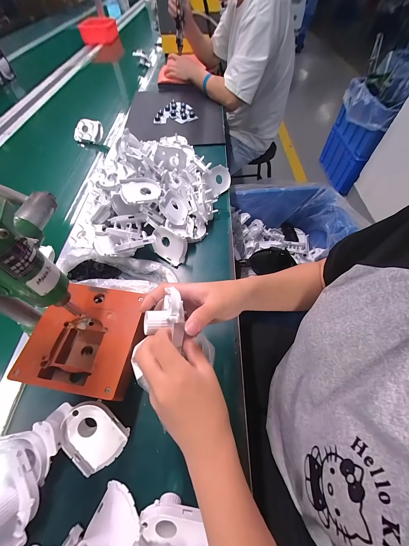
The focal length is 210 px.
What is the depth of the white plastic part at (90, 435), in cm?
29.1
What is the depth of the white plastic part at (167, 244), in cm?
46.2
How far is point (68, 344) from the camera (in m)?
0.311
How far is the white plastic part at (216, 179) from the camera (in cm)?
58.0
